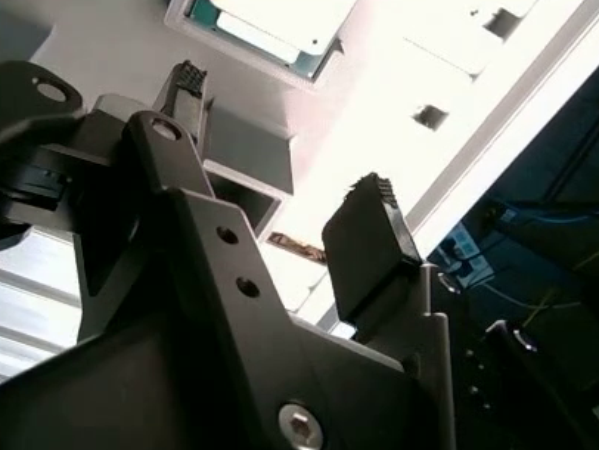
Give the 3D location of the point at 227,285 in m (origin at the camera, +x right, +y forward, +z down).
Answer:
(-0.010, 0.083, 0.009)

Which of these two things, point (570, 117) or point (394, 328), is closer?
point (394, 328)

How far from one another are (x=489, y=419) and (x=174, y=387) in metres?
0.050

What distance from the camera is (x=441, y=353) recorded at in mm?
102

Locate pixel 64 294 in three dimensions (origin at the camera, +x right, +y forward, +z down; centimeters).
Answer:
(-11.7, 27.8, 3.4)

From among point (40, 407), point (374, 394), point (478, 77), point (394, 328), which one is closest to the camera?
point (40, 407)

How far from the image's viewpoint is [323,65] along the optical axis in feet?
0.656

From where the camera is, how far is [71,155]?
10.3 centimetres

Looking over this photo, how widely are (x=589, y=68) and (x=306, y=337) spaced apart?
0.185m

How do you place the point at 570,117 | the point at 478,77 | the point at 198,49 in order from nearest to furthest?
the point at 198,49, the point at 478,77, the point at 570,117

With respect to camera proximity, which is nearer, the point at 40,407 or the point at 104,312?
the point at 40,407

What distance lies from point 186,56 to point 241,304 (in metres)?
0.148

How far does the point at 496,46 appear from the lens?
0.222 m

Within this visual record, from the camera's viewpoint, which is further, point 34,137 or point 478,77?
point 478,77

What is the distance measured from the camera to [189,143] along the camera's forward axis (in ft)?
0.381

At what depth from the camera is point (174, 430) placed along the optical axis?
68 mm

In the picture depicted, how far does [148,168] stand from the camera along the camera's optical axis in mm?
101

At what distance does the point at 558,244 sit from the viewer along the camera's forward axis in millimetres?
1337

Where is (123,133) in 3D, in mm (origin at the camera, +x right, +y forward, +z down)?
(-35, 115, -18)

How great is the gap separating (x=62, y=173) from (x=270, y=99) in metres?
0.124

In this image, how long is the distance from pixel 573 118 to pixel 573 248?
325mm

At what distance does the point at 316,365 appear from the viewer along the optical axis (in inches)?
3.52
